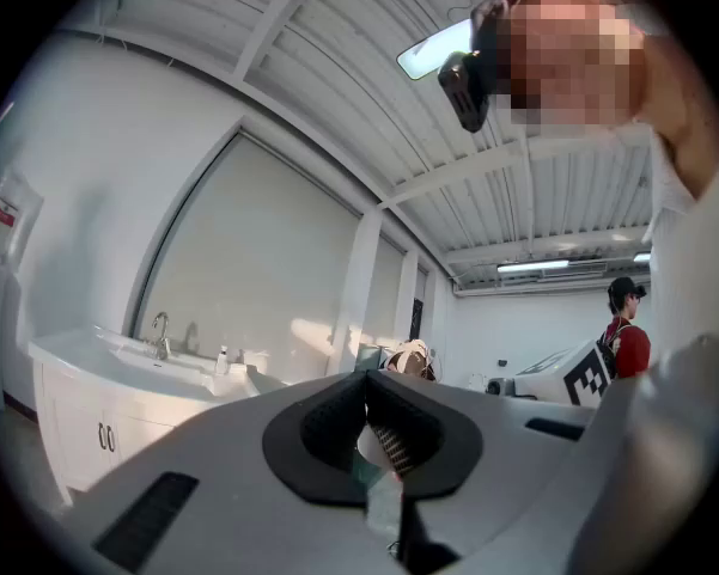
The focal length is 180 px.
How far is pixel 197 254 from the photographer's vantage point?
0.928 metres

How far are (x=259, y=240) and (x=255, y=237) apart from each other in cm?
3.8

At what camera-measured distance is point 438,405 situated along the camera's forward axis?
6.6 centimetres

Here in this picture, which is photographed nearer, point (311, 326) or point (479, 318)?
point (311, 326)

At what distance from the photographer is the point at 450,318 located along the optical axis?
361.5cm

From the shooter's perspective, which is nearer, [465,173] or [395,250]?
[465,173]

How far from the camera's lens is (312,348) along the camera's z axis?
1.504 meters

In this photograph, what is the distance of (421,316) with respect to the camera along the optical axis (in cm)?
301.7

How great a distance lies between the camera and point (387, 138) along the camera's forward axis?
137.0 cm

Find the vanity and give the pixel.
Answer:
[92,398]

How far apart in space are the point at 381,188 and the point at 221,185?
4.857 feet

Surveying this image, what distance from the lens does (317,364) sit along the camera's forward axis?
1523 mm

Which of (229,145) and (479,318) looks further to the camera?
(479,318)

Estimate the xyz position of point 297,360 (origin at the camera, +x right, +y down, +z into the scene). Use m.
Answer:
(-0.513, 0.600, 1.384)

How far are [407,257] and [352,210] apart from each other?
1.164 m

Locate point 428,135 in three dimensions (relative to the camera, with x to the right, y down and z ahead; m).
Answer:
(0.607, -1.356, 1.258)

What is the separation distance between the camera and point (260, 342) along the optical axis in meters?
1.189

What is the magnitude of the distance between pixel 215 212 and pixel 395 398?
1.483 meters
